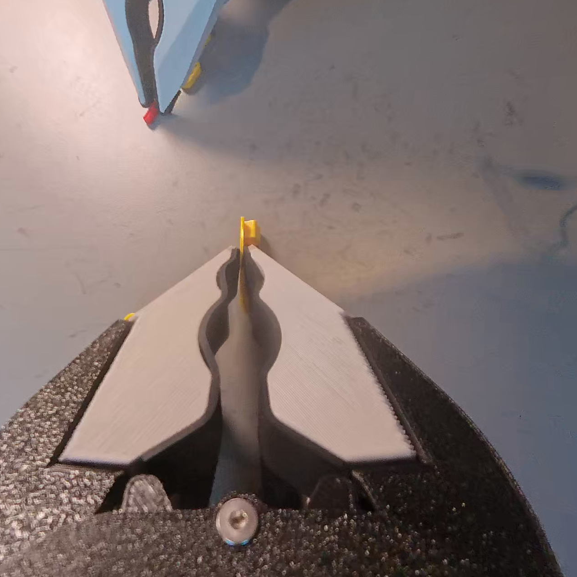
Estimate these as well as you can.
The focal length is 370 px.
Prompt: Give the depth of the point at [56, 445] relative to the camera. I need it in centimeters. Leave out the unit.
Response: 6.2

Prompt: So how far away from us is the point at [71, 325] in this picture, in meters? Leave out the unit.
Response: 0.150

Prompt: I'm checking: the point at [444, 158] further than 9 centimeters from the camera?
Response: Yes.

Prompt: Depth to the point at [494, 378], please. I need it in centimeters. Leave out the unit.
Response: 15.0

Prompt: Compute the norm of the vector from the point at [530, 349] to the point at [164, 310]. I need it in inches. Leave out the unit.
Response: 5.5

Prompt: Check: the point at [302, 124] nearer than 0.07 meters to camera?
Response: No.

